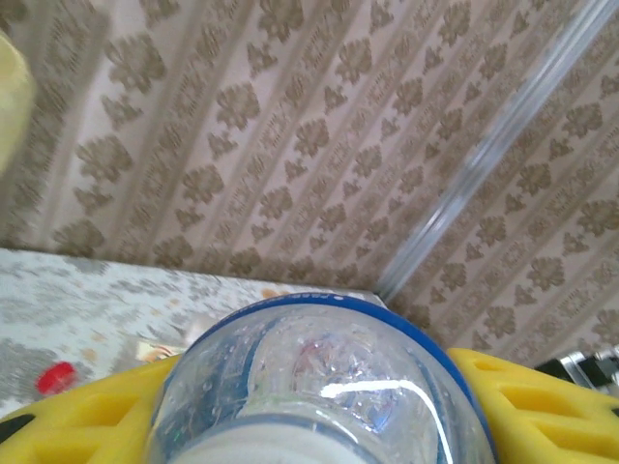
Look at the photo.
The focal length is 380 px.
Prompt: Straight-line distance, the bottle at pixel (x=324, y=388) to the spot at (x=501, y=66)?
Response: 83.0 cm

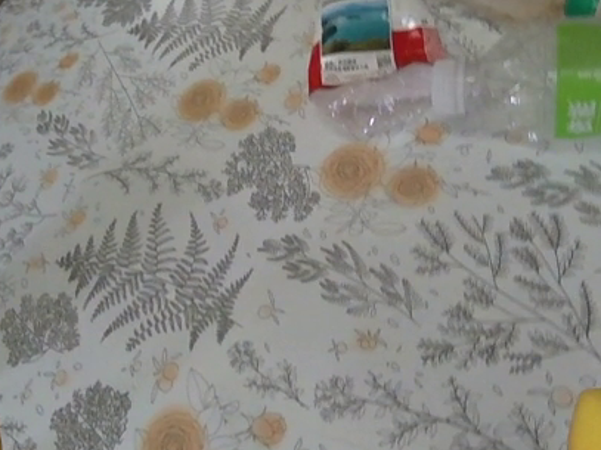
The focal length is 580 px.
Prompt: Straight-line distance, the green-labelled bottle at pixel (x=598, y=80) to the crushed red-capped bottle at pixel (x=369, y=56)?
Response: 13.8 cm

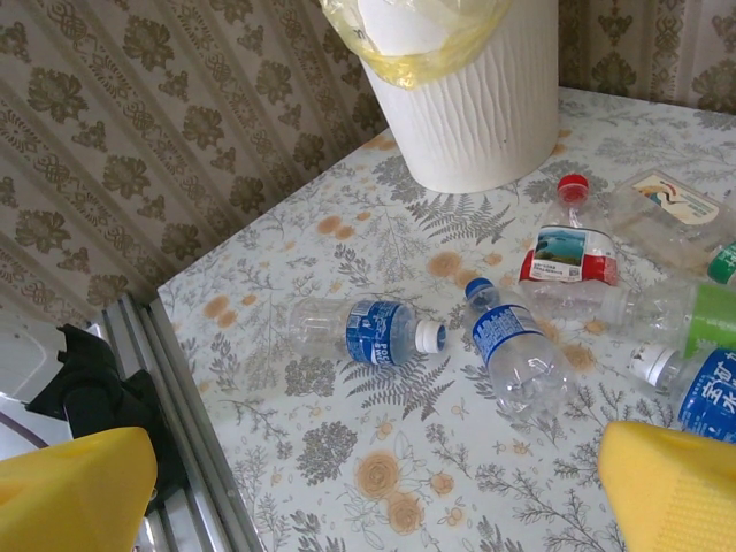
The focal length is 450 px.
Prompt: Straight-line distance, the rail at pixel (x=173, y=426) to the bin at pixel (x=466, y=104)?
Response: 49.9 cm

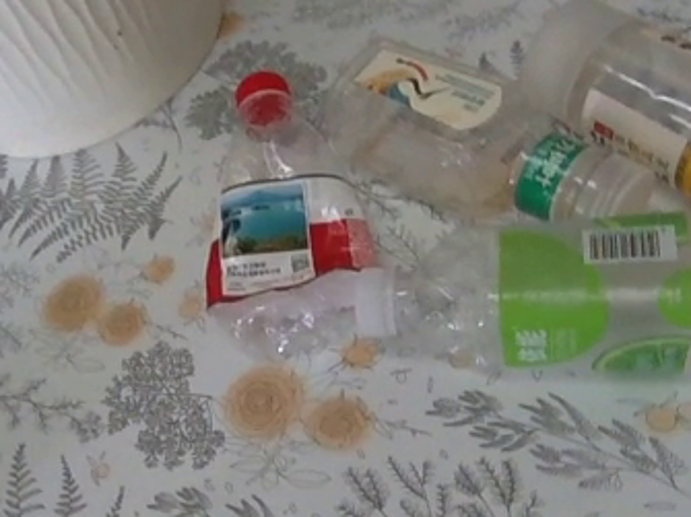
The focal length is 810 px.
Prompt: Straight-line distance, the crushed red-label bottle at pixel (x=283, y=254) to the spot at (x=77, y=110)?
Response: 20.3 cm

